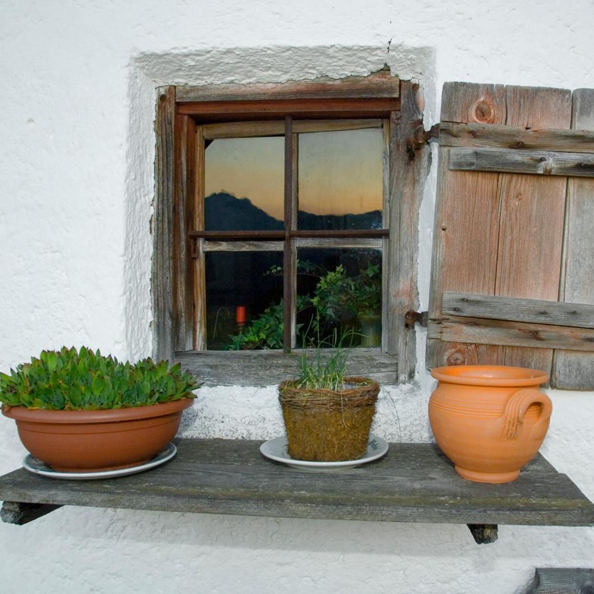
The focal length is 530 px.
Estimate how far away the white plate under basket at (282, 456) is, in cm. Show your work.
Opposite edges: (259, 451), (388, 449)
Real span ≈ 32.1 cm
Span in the image = √((388 - 259)² + (451 - 449)²) = 129 px
Depth = focal length × real span / span in the image = 530 × 32.1 / 129 = 131.9 cm
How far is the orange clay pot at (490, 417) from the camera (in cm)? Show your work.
Opposite edges: (428, 416), (551, 416)
Real span ≈ 27.0 cm
Span in the image = 551 - 428 = 123 px
Depth = focal length × real span / span in the image = 530 × 27.0 / 123 = 116.3 cm
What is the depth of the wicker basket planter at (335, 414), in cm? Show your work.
Opposite edges: (278, 398), (377, 398)
Real span ≈ 23.6 cm
Span in the image = 377 - 278 = 99 px
Depth = focal length × real span / span in the image = 530 × 23.6 / 99 = 126.3 cm
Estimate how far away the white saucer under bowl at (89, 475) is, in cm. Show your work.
Opposite edges: (23, 467), (174, 457)
Real span ≈ 34.7 cm
Span in the image = √((174 - 23)² + (467 - 457)²) = 151 px
Depth = focal length × real span / span in the image = 530 × 34.7 / 151 = 121.8 cm
